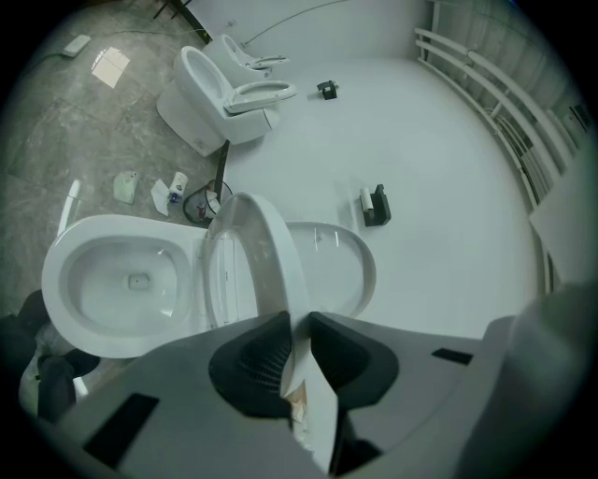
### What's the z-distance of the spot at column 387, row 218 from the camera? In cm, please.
55.8 centimeters

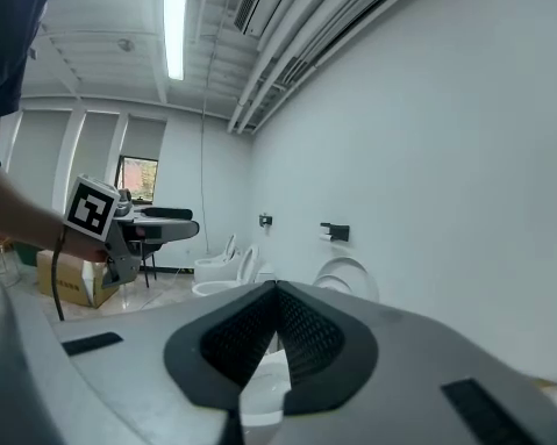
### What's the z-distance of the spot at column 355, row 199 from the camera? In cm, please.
102.5 centimeters

